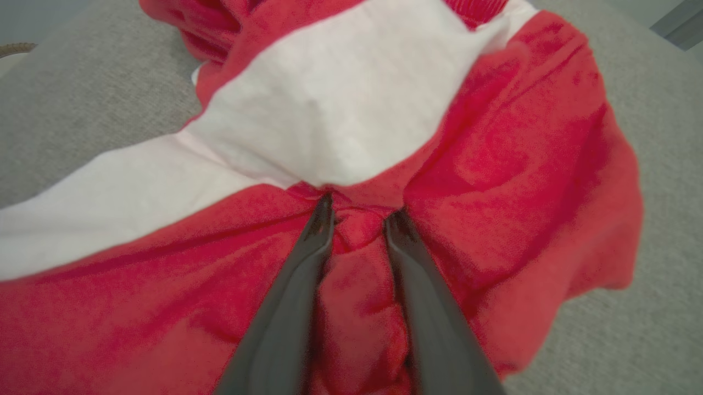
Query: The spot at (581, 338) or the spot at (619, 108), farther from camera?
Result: the spot at (619, 108)
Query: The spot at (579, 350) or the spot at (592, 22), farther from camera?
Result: the spot at (592, 22)
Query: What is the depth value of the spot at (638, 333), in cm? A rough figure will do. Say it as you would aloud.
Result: eight centimetres
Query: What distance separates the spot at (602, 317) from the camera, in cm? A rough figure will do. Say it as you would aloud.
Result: eight centimetres
